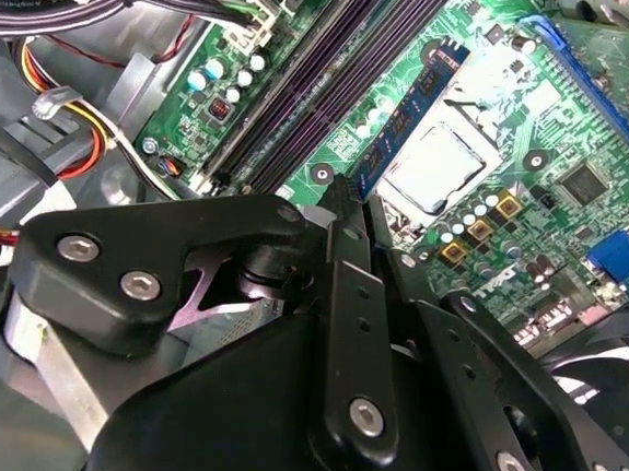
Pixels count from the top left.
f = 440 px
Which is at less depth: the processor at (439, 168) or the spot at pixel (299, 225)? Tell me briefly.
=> Pretty sure it's the spot at pixel (299, 225).
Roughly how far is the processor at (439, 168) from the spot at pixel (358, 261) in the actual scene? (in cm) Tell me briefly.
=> It comes to 12.0 cm.
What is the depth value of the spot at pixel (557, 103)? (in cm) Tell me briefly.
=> Maybe 20.0 cm.
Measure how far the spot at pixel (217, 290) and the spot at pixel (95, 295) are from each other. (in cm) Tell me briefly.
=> I get 4.5 cm.
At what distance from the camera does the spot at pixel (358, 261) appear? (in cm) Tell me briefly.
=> Somewhere near 11.1 cm.
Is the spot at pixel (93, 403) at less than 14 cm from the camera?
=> yes
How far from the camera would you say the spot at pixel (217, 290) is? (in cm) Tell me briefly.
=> Close to 11.4 cm.
